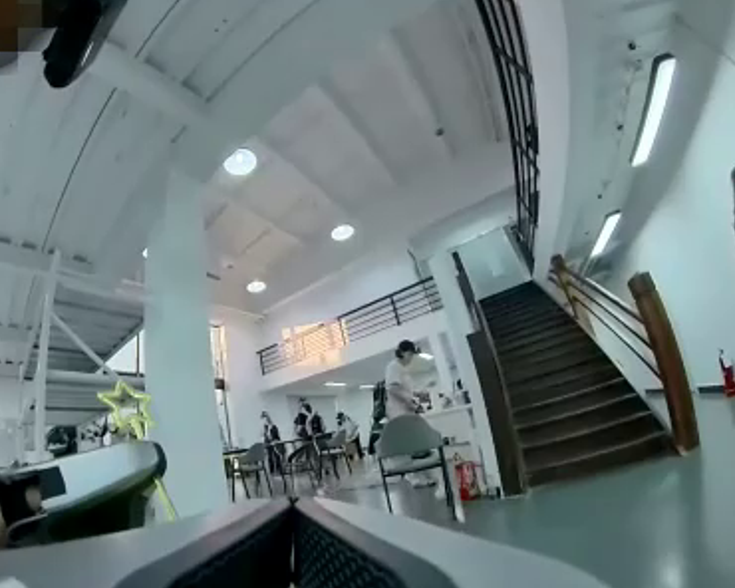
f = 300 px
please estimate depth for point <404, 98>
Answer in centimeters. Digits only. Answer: 530.3
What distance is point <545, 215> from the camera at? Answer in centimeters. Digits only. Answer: 360.0
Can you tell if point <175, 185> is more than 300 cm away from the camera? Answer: Nope
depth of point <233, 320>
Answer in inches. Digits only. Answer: 300.7
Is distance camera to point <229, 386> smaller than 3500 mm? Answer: Nope
